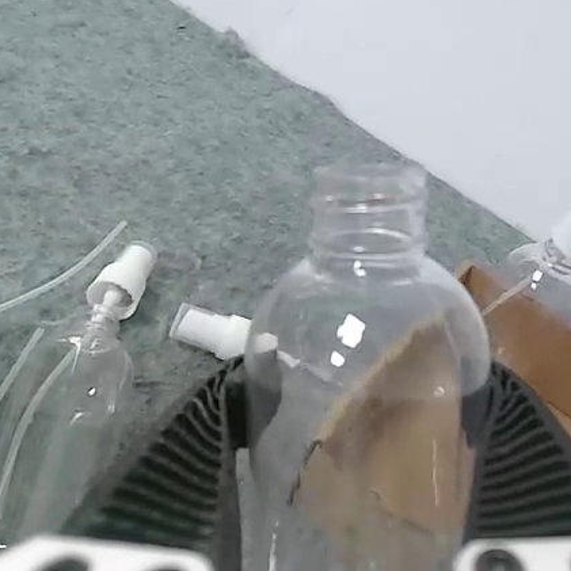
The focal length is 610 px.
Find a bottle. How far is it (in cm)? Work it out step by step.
Position in the image: (61, 425)
Edges: (11, 394), (120, 436)
Size in the image = sqrt((120 - 11)**2 + (436 - 394)**2) = 117 px
True size ~ 4.7 cm
Depth = focal length * true size / size in the image = 610 * 4.7 / 117 = 24.5 cm
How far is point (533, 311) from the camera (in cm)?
31.4
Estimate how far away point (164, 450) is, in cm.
9.7
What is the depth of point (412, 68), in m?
0.479
